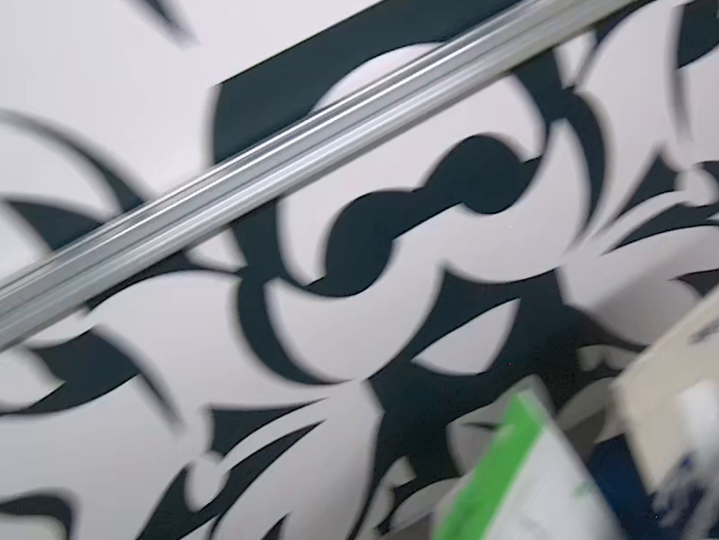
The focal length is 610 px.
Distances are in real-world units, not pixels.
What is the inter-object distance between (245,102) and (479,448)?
42.6 cm

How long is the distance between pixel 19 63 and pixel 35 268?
129 mm

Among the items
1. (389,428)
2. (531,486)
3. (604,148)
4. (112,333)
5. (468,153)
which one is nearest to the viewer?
(531,486)

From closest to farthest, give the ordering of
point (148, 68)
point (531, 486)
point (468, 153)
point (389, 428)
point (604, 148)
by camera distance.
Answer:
point (531, 486), point (148, 68), point (468, 153), point (604, 148), point (389, 428)

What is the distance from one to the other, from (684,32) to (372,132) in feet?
1.031

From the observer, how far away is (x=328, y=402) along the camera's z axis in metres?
0.595

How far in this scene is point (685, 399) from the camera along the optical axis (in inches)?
14.37

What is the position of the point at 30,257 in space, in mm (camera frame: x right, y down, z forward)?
(-233, -5, 465)

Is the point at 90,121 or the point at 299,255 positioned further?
the point at 299,255

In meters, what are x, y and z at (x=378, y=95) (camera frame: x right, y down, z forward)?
(0.018, -0.121, 0.476)

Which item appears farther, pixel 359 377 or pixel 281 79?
pixel 359 377

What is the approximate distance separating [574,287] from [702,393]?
10.54 inches

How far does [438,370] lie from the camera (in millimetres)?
617

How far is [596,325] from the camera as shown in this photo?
25.85 inches

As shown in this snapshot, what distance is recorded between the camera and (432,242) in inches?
22.17

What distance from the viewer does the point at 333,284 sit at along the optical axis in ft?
1.802

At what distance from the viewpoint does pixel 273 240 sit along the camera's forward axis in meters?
0.518

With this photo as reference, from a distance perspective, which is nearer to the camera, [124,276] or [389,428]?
[124,276]

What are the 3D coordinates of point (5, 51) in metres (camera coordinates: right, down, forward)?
(-0.217, -0.124, 0.418)

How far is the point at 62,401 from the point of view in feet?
1.687

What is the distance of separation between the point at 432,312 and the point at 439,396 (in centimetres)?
9.7

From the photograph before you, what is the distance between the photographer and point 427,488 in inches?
26.36

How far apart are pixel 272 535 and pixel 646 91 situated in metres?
0.559
